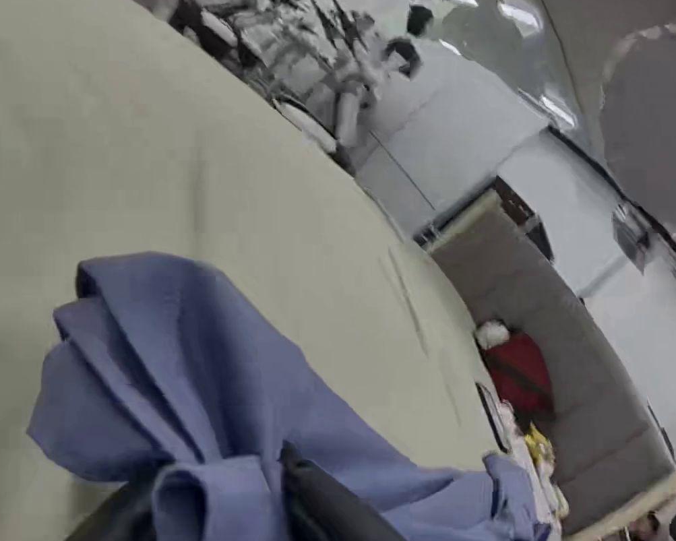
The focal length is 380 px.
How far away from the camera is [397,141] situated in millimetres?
3478

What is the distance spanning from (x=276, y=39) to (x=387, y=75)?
2.666 m

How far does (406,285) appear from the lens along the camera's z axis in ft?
2.532

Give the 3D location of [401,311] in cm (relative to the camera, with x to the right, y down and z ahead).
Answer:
(10.2, 6.4, 60.8)

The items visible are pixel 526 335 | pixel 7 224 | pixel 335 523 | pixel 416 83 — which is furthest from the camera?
pixel 416 83

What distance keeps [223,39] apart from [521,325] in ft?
11.199

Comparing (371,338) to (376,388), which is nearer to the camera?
(376,388)

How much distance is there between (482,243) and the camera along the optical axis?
141.6cm

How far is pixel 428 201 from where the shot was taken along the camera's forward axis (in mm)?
3153

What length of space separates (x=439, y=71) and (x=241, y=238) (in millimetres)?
3812

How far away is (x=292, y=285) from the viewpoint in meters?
0.339

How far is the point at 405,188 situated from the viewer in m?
3.307

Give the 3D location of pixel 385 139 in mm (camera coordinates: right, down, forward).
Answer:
(498, -1245, 3571)

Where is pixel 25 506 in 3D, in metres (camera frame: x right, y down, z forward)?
(-0.092, 0.076, 0.076)

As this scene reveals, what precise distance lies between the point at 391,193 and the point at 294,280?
3.154m

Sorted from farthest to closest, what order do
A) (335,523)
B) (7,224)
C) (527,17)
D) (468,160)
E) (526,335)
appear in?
(527,17), (468,160), (526,335), (7,224), (335,523)

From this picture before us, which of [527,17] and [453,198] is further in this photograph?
[527,17]

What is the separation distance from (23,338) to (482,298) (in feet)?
4.464

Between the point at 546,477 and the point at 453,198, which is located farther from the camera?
the point at 453,198

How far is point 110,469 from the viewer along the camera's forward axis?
0.228 ft

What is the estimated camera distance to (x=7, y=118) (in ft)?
0.537

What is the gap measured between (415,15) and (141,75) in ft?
8.644

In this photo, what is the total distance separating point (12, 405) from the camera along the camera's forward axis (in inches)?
3.61
